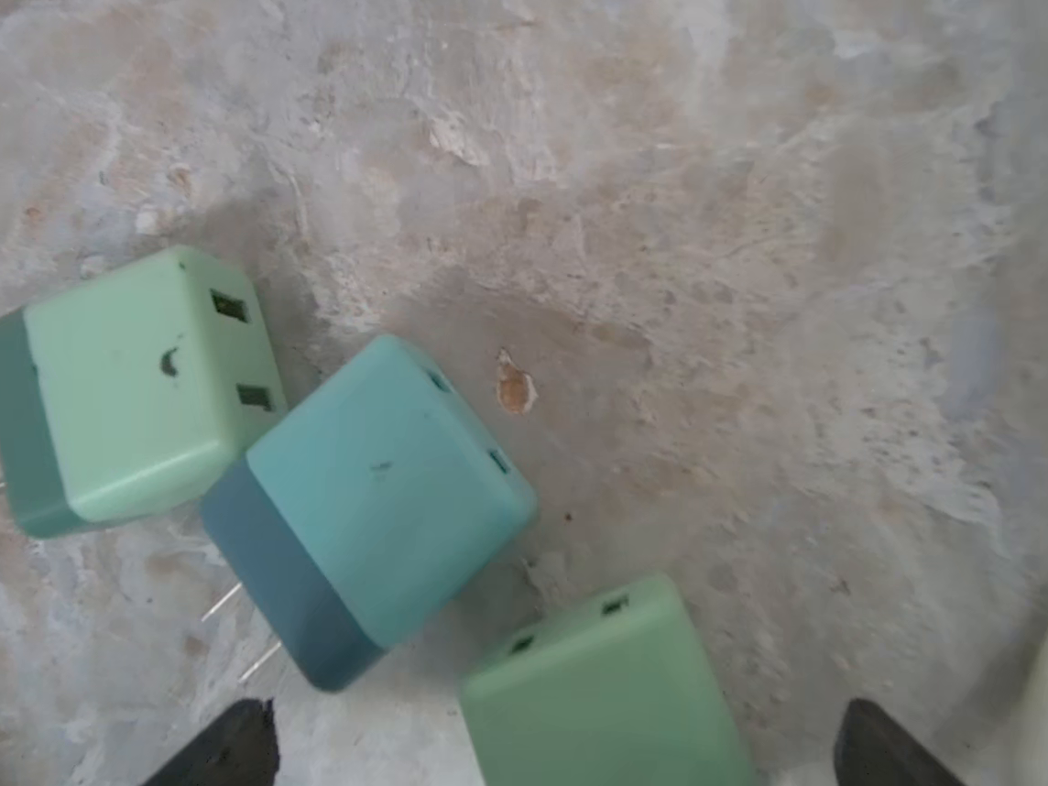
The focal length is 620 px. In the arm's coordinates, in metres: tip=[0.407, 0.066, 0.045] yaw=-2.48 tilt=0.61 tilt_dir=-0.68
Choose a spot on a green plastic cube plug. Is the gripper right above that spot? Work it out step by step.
Green plastic cube plug: at (605, 744)
Spot straight below the gripper: (535, 728)
Gap right in the image ≈ 0.011 m
Gap up in the image ≈ -0.002 m
Image right, in the arm's axes = (cos(yaw), sin(yaw)) = (cos(-2.48), sin(-2.48)) = (-0.789, -0.614)
Image up, in the arm's axes = (-sin(yaw), cos(yaw)) = (0.614, -0.789)
Move = gap right × image right + gap up × image up = 0.011 × (-0.789, -0.614) + (-0.002) × (0.614, -0.789) = (-0.010, -0.005) m
Target = tip + move = (0.407, 0.066) + (-0.010, -0.005) = (0.397, 0.061) m
Length of the move = √((-0.010)² + (-0.005)²) = 0.011 m
Lined up (within 0.02 m)? 0.011 < 0.02, so yes
